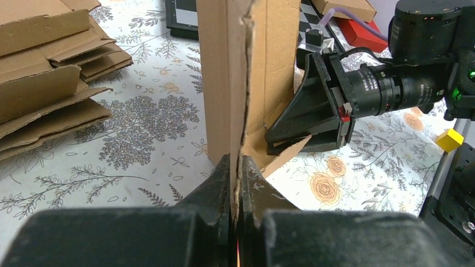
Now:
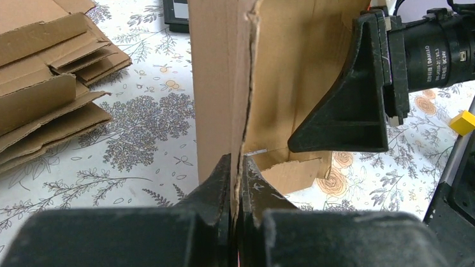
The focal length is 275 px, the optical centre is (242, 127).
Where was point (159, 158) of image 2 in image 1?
[156, 159]
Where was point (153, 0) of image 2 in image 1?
[155, 5]
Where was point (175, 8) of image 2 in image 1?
[177, 14]
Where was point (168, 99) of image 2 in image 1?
[166, 100]
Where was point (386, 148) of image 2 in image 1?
moved
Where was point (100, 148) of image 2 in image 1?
[96, 145]
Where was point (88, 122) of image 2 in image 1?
[88, 116]
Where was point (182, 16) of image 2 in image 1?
[183, 21]
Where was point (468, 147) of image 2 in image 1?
[454, 163]
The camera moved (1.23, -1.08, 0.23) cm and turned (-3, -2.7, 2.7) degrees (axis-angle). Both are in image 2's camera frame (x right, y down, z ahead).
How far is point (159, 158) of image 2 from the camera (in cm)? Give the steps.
Match in image 1: (156, 159)
Lens distortion: small
With the camera's turn undone = (156, 159) rotated by (3, 2.7, -2.7) degrees = (172, 148)
Parallax in x = 172 - 159 = 13 px
Pixels from centre = 172 - 242 = -70 px
Depth = (focal length · move right - pixels from centre · move ahead) / parallax = (275 · 1.23 - (-70) · 0.23) / 13 = (338.25 - (-16.1)) / 13 = 354.35 / 13 = 27.3 cm
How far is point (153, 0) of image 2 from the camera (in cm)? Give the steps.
Match in image 1: (155, 5)
Lens distortion: small
With the camera's turn undone = (155, 5) rotated by (3, 2.7, -2.7) degrees = (161, -7)
Parallax in x = 161 - 153 = 8 px, too small to triangulate
Depth ≈ 42.1 cm
